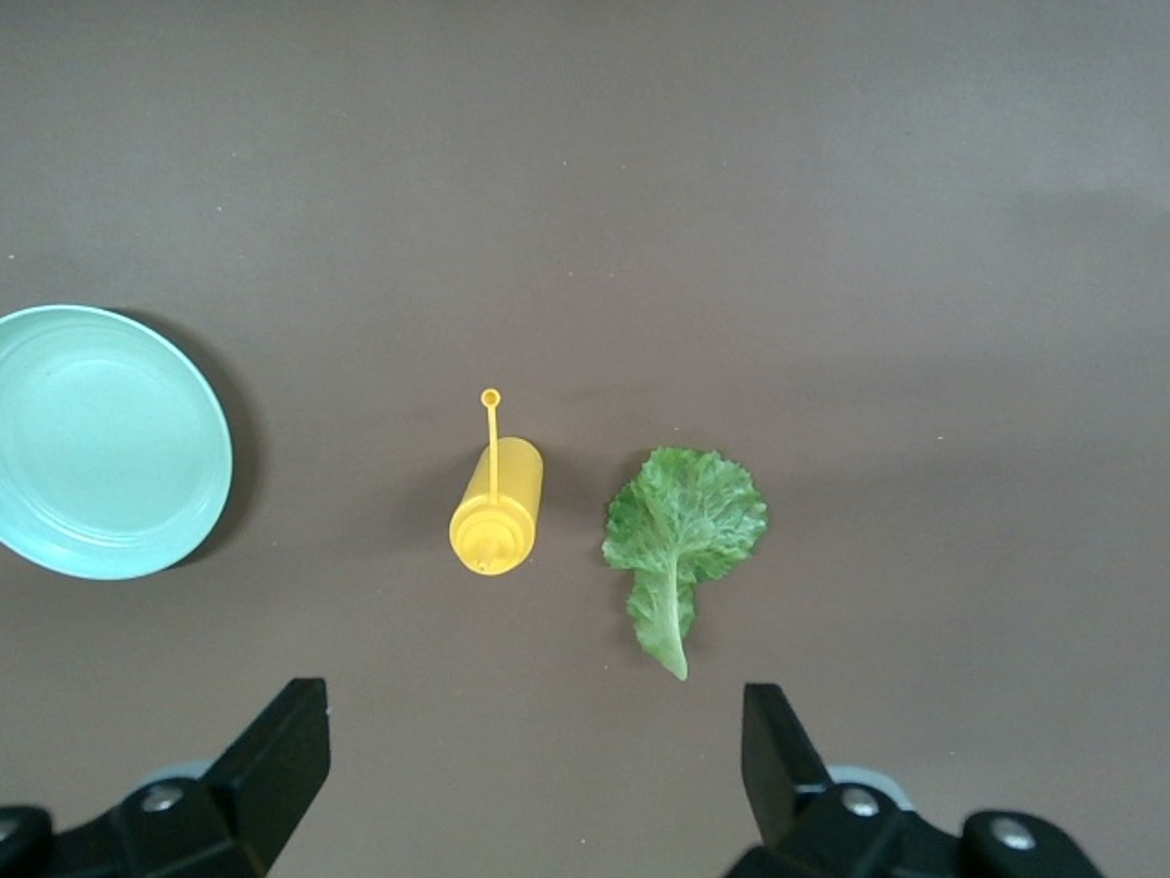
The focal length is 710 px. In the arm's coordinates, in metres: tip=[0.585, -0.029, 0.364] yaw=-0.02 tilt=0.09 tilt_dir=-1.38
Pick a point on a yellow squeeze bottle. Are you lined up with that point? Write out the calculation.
Yellow squeeze bottle: at (494, 522)
Where the gripper would land: (560, 422)
Gap right in the picture ≈ -0.033 m
Gap up in the picture ≈ -0.028 m
Picture right, in the arm's axes = (cos(yaw), sin(yaw)) = (cos(-0.02), sin(-0.02)) = (1.000, -0.020)
Picture up, in the arm's axes = (-sin(yaw), cos(yaw)) = (0.020, 1.000)
Move = gap right × picture right + gap up × picture up = -0.033 × (1.000, -0.020) + (-0.028) × (0.020, 1.000) = (-0.034, -0.027) m
Goal = tip + move = (0.585, -0.029) + (-0.034, -0.027) = (0.551, -0.056) m
Length of the move = √((-0.034)² + (-0.027)²) = 0.043 m
Lined up (within 0.02 m)? 0.043 ≥ 0.02, so no
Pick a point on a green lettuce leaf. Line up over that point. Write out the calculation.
Green lettuce leaf: at (688, 520)
Where the gripper would land: (560, 422)
Gap right in the picture ≈ 0.093 m
Gap up in the picture ≈ -0.073 m
Picture right, in the arm's axes = (cos(yaw), sin(yaw)) = (cos(-0.02), sin(-0.02)) = (1.000, -0.020)
Picture up, in the arm's axes = (-sin(yaw), cos(yaw)) = (0.020, 1.000)
Move = gap right × picture right + gap up × picture up = 0.093 × (1.000, -0.020) + (-0.073) × (0.020, 1.000) = (0.092, -0.075) m
Goal = tip + move = (0.585, -0.029) + (0.092, -0.075) = (0.677, -0.104) m
Length of the move = √(0.092² + (-0.075)²) = 0.119 m
Lined up before the move (within 0.02 m)? 0.119 ≥ 0.02, so no
